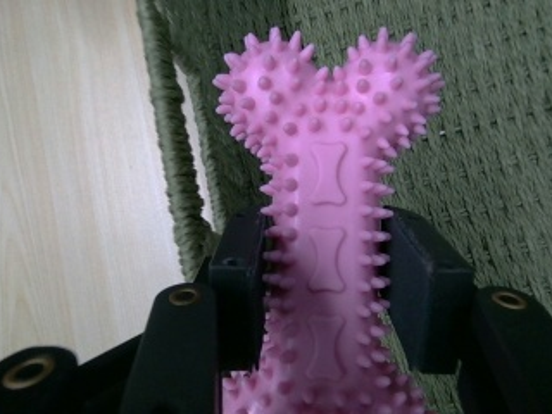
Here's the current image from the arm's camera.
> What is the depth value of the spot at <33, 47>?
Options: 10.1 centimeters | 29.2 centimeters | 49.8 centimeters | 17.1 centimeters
29.2 centimeters
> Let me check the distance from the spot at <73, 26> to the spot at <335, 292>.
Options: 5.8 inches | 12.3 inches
12.3 inches
